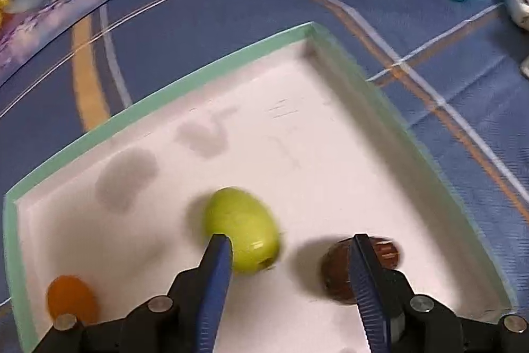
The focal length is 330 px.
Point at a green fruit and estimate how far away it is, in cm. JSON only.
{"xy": [234, 212], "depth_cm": 15.8}
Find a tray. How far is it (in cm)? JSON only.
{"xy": [284, 119], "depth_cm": 21.9}
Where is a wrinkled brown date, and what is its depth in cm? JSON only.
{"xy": [334, 263], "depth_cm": 14.9}
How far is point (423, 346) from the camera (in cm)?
6.0
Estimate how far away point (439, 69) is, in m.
0.223
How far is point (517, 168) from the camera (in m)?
0.182
